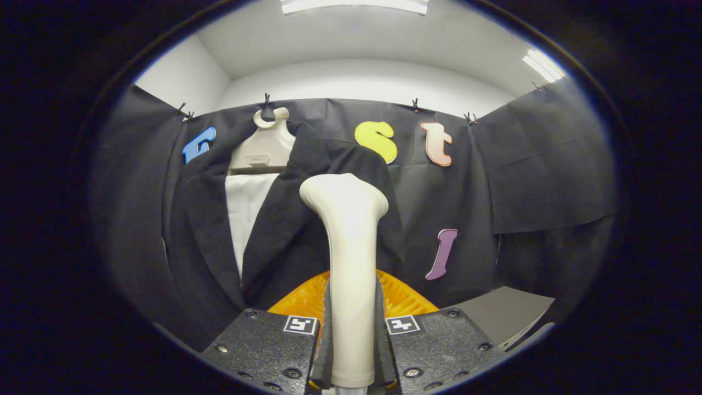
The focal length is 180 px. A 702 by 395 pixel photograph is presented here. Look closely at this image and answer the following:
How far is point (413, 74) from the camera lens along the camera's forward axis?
1003 millimetres

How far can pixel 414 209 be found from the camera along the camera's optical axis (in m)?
0.699

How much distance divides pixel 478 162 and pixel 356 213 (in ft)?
3.039

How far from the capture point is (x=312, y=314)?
7.6cm

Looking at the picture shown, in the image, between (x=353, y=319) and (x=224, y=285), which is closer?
(x=353, y=319)

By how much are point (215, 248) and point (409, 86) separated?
1.361 metres

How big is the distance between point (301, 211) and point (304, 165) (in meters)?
0.068

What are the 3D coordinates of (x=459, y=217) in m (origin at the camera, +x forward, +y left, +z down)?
(0.723, -0.482, 0.090)

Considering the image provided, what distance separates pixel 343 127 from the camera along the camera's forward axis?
0.737 metres

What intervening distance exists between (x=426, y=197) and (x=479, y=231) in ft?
1.181

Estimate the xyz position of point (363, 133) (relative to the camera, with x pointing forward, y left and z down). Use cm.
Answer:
(73.5, -3.2, -34.5)

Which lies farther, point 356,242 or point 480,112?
point 480,112

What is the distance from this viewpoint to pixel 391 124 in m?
0.765

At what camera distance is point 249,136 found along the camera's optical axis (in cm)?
24.6

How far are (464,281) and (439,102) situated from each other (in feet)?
3.970

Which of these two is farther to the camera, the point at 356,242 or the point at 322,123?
the point at 322,123

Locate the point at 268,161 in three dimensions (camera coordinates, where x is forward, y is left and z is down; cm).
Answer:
(22.7, 12.6, -6.6)

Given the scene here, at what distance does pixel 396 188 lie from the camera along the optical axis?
2.319 feet

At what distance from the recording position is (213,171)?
0.641 ft

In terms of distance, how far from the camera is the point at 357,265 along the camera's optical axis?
0.357ft

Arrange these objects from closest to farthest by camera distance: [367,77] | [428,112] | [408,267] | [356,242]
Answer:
1. [356,242]
2. [408,267]
3. [428,112]
4. [367,77]

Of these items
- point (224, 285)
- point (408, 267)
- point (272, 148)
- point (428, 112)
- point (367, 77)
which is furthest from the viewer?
point (367, 77)

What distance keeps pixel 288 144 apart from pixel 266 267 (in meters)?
0.202
